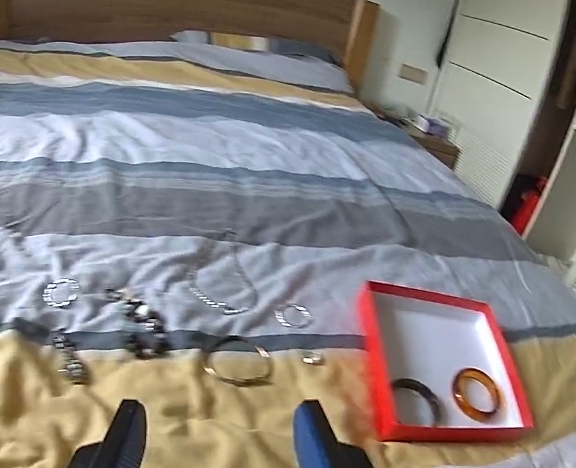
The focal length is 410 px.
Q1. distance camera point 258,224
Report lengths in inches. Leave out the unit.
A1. 25.5

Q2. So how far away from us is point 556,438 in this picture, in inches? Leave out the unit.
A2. 16.3

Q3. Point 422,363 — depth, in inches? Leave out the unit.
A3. 18.9

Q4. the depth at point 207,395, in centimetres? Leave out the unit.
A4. 35.8

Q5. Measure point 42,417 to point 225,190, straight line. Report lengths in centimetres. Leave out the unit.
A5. 50.5

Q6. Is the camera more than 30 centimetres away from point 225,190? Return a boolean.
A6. True

